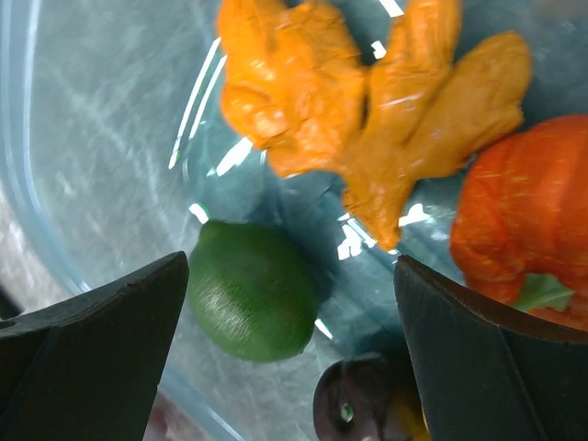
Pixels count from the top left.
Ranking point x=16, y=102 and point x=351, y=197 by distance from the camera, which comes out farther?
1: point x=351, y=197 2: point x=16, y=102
2: point x=16, y=102
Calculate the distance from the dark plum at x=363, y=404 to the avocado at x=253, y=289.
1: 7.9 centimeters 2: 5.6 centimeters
1: 7.9 centimeters
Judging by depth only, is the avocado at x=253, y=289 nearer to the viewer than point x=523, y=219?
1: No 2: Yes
1: No
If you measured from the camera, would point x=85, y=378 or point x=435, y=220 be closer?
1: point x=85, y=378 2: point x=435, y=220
1: point x=85, y=378
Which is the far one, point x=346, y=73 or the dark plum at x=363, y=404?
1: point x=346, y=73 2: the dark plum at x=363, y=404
2: the dark plum at x=363, y=404
